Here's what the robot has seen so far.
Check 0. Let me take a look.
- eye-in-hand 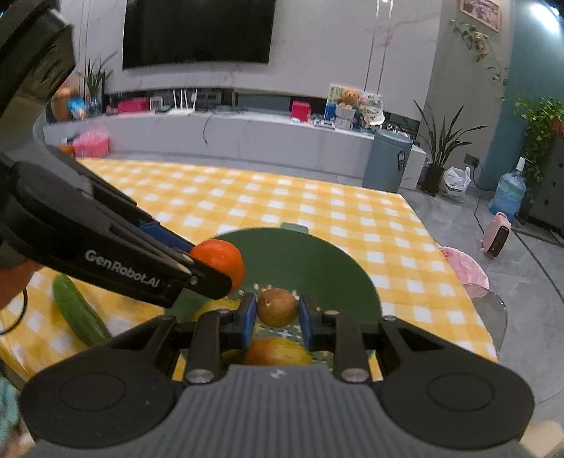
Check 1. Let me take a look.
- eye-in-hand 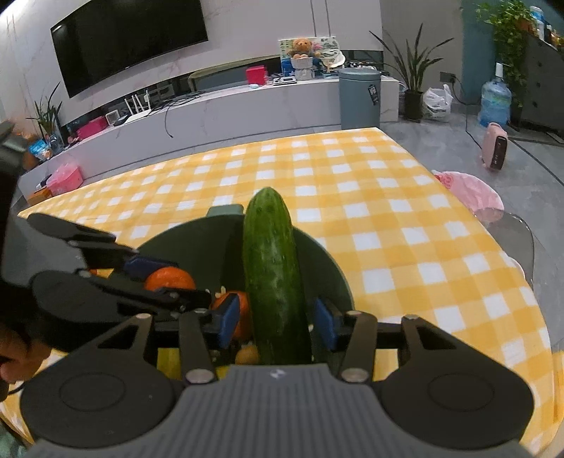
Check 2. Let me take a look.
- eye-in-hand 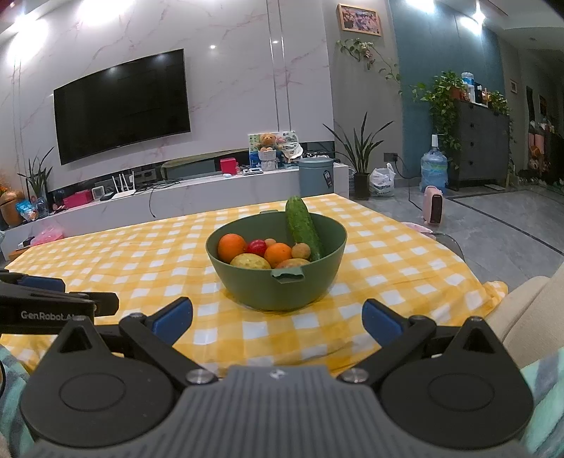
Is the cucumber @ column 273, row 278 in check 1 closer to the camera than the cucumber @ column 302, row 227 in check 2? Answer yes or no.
Yes
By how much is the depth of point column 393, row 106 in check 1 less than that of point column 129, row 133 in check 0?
24 cm
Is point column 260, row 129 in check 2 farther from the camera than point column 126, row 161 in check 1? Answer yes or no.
Yes
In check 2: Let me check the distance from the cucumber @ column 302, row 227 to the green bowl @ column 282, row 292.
Approximately 12 cm
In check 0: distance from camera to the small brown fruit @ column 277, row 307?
Approximately 14 cm
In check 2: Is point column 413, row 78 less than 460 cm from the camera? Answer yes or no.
Yes
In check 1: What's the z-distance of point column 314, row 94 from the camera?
Approximately 148 cm
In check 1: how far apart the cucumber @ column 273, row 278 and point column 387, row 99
Approximately 176 cm
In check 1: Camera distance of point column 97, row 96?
Approximately 153 cm
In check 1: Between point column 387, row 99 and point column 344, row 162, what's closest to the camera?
Point column 344, row 162
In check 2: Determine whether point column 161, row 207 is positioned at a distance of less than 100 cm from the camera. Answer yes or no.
No
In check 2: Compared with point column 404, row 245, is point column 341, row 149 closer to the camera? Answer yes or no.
No
